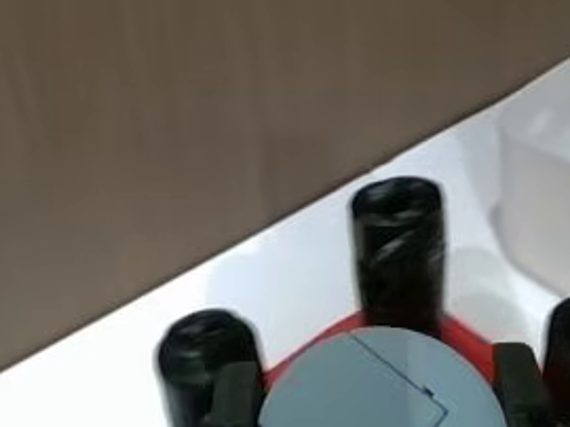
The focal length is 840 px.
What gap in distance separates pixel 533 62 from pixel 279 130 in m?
0.30

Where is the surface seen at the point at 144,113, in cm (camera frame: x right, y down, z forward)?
(-8.8, -6.4, 52.9)

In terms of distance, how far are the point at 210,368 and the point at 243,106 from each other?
0.910ft

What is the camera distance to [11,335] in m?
0.55

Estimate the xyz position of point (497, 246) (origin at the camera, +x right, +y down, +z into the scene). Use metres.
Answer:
(0.158, 0.023, 0.614)

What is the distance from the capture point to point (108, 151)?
1.727ft

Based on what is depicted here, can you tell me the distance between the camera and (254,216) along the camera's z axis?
0.64 metres

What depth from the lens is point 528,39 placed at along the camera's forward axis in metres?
0.76

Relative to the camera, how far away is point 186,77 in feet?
1.76

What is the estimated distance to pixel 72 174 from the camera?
519mm

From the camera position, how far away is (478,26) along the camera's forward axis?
0.70m

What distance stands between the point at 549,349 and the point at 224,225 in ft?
1.11

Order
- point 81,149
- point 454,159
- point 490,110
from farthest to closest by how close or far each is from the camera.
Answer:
point 490,110 > point 454,159 > point 81,149

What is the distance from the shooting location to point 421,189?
39.6 cm

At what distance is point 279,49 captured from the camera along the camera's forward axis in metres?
0.57

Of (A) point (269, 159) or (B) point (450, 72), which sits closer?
(A) point (269, 159)

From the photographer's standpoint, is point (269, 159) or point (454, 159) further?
point (454, 159)

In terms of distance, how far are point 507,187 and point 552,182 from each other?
0.04 metres

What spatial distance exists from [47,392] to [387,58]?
340 mm

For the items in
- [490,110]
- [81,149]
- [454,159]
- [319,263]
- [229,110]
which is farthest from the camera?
[490,110]

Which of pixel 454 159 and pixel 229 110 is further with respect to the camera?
pixel 454 159

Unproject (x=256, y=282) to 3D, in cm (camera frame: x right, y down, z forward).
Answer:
(-1.9, 4.7, 60.6)

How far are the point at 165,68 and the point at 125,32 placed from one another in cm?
3.9
